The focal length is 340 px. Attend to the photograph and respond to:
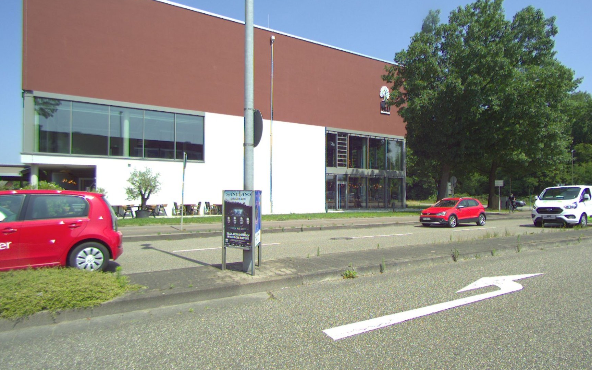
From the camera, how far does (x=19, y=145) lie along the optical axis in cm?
1967

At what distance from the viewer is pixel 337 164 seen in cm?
3089

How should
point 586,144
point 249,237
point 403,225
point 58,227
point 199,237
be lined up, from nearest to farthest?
point 249,237 < point 58,227 < point 199,237 < point 403,225 < point 586,144

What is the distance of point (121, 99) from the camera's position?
865 inches

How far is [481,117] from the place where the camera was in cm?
2455

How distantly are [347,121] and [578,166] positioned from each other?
6606 cm

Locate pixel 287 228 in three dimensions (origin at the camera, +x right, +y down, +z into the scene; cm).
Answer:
(-38, 187, 1502)

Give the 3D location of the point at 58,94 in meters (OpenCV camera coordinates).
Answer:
(-14.19, -5.18, 20.15)

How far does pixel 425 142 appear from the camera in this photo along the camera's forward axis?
26.9 meters

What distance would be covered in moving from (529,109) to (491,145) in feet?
13.7

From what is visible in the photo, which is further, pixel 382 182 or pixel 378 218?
pixel 382 182

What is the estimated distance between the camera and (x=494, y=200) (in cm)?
3803

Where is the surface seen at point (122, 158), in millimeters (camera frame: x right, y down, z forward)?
(-11307, -1674, 21963)

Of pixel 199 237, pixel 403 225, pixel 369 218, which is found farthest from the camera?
pixel 369 218

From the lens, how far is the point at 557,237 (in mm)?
9453

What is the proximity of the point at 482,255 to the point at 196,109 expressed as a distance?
21499mm

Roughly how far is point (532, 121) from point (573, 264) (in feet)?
85.7

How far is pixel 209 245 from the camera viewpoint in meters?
9.48

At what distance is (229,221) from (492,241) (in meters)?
6.80

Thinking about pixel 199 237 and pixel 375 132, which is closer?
pixel 199 237

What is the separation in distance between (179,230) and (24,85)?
48.7 ft

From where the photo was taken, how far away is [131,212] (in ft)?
23.9

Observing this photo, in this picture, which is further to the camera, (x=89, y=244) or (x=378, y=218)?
(x=378, y=218)
